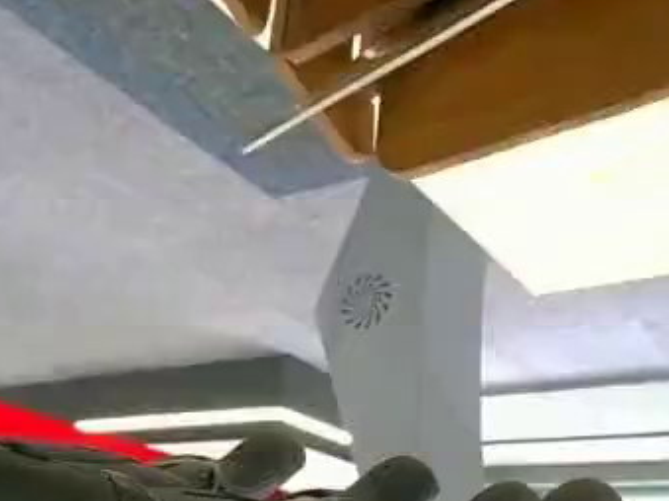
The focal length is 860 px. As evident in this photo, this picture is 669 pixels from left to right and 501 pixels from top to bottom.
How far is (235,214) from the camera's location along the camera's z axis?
222.6cm

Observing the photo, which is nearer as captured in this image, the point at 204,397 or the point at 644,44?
the point at 644,44

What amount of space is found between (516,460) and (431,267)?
2781 mm

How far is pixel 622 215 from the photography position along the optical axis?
49.5 centimetres

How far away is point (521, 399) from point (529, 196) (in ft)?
10.43

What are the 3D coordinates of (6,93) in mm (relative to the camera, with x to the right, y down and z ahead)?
(-684, -329, 1839)

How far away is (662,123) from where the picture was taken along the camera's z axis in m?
0.40

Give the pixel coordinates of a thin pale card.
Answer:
[496, 6]

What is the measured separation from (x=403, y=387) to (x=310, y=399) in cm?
219.2

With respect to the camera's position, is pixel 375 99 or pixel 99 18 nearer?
pixel 375 99

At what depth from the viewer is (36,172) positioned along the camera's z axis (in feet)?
7.05

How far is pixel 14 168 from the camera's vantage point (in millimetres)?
2133

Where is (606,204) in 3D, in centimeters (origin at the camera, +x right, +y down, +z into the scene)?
(15.7, -2.7, 48.3)

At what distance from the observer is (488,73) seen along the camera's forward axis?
0.18 meters

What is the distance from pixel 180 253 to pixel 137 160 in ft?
1.72

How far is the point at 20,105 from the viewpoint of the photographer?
6.150ft

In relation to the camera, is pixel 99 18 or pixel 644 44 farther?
pixel 99 18

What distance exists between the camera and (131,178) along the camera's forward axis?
212.3 centimetres
